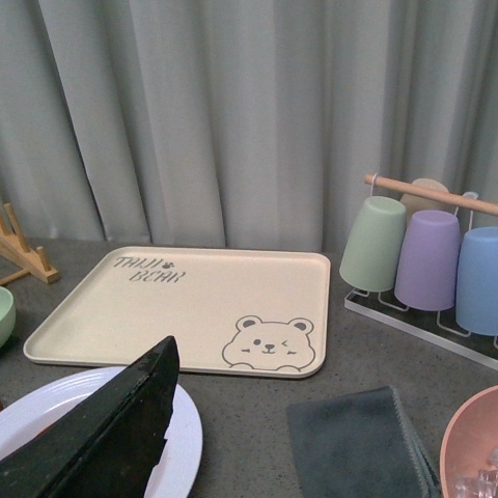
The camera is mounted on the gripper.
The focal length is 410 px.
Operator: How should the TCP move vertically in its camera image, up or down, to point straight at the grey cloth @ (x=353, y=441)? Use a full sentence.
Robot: Pointing the TCP at the grey cloth @ (x=353, y=441) means moving it in the image down.
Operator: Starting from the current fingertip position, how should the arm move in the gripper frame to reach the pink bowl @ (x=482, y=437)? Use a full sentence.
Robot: To land the fingertips on the pink bowl @ (x=482, y=437), translate the gripper 14.2 centimeters right, 24.0 centimeters down and 14.9 centimeters forward.
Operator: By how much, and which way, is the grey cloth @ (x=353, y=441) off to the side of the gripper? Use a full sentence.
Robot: Centering the tool tip on the grey cloth @ (x=353, y=441) calls for a sideways translation of 3.7 centimeters right.
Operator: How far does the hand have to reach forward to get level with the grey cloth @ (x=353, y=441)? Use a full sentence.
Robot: Along the gripper's pointing direction, the grey cloth @ (x=353, y=441) lies ahead of the fingertips by 17.9 centimeters.
